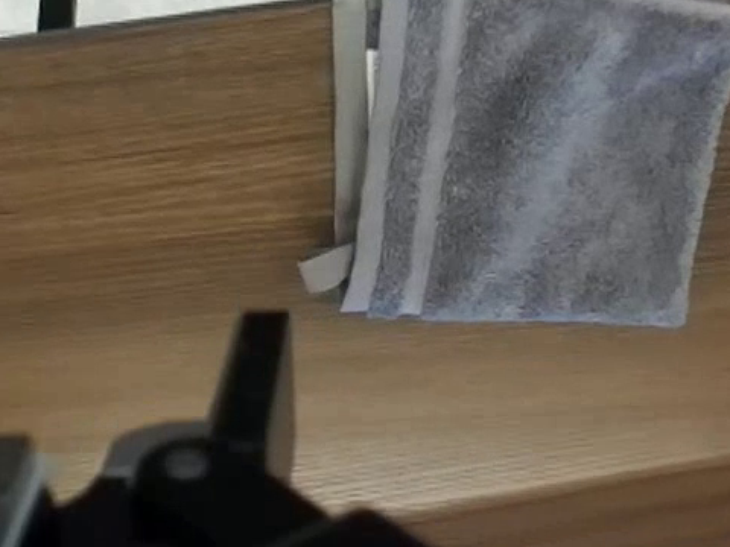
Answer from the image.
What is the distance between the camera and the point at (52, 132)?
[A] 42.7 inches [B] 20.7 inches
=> [B]
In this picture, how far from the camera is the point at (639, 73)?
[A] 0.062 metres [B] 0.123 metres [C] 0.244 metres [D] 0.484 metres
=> [D]
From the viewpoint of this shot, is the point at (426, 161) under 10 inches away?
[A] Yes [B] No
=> [B]
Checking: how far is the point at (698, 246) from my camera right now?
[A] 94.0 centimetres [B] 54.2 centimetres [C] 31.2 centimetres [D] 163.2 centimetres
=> [B]
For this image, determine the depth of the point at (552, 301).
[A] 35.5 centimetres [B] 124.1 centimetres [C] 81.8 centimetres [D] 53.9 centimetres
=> [D]
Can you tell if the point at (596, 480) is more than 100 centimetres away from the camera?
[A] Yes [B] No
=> [B]
